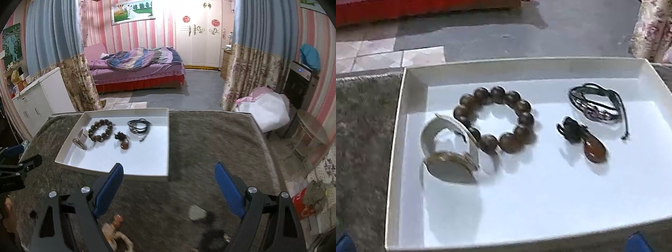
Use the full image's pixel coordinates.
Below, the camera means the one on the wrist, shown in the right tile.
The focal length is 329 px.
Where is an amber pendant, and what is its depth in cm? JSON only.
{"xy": [587, 143], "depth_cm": 34.0}
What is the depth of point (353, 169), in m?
0.330
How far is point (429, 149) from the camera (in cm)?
33.6
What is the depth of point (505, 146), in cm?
33.5
